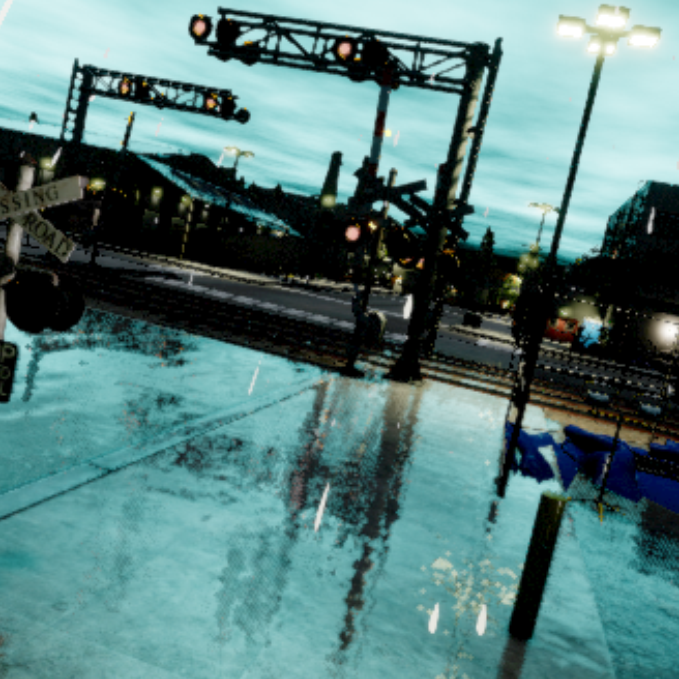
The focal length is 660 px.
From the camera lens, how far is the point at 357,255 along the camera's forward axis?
1639 centimetres

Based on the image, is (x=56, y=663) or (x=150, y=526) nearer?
(x=56, y=663)

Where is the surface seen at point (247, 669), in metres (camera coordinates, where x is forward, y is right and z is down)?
(4.32, -0.58, 2.11)

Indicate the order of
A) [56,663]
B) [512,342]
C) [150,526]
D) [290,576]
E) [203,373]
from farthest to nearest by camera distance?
[512,342] → [203,373] → [150,526] → [290,576] → [56,663]

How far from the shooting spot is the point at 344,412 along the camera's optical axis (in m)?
12.3

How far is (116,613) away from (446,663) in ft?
7.71

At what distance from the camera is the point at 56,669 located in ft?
13.0

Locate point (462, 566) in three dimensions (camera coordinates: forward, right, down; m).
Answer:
(6.60, 1.23, 2.24)

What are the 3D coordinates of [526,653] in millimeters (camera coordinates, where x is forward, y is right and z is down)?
(5223, 1479, 2455)

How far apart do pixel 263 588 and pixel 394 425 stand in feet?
22.8

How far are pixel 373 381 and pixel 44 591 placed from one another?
12038 mm

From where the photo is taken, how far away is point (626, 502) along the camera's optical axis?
1087 cm

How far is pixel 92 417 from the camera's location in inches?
382

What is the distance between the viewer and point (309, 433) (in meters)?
10.3

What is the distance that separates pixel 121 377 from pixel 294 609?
824cm

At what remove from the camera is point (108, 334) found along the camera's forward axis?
54.2 ft

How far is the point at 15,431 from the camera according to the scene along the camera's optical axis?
27.7 feet

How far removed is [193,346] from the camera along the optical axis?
17.4m

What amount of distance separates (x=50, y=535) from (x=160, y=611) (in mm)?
1358

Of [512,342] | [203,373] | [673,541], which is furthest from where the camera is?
[512,342]

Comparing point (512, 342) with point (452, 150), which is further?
point (512, 342)

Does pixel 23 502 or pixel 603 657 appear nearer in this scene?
pixel 603 657

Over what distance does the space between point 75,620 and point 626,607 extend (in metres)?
5.31
